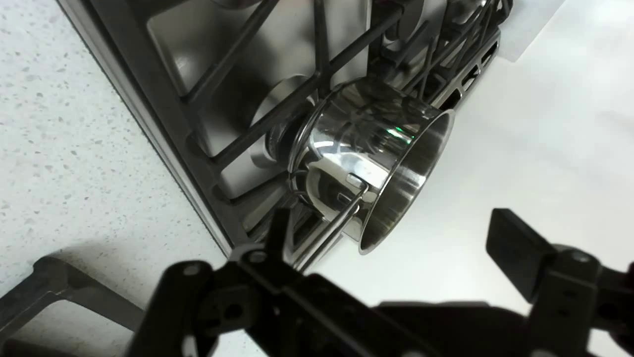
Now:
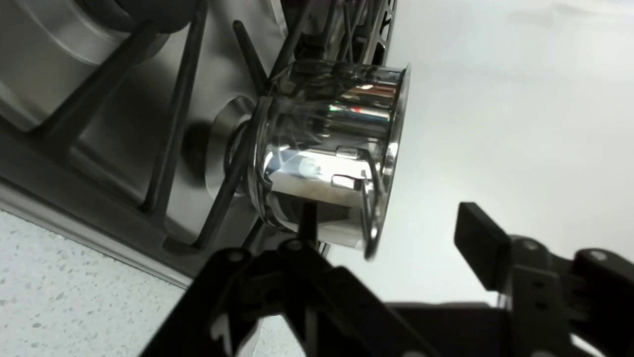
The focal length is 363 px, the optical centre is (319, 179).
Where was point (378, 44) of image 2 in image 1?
[456, 91]
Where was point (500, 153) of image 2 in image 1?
hidden
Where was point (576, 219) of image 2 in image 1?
hidden
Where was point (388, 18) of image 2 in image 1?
[476, 72]
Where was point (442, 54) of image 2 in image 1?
[516, 123]
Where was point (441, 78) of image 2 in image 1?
[505, 144]
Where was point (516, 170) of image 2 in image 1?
hidden
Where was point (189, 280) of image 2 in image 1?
[196, 195]
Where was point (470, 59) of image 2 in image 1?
[542, 138]
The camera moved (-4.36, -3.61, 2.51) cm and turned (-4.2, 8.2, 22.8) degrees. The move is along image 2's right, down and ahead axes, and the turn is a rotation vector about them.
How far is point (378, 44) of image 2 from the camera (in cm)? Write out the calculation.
Same point in image 1: (456, 91)
Lens distortion: small
Without the rotation = (456, 91) rotated by (4.2, -8.2, -22.8) degrees = (354, 30)
Shift in x = 354 - 378 = -24 px
Pixels from centre = 354 - 319 = 35 px
Depth = (focal length * move right - pixels from centre * move ahead) / shift = (363 * (-4.36) - 35 * 2.51) / (-24) = (-1582.68 - 87.85) / (-24) = -1670.53 / (-24) = 69.6 cm
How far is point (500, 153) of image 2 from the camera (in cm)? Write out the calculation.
Same point in image 1: hidden, so can't triangulate
Depth ~ 64.9 cm
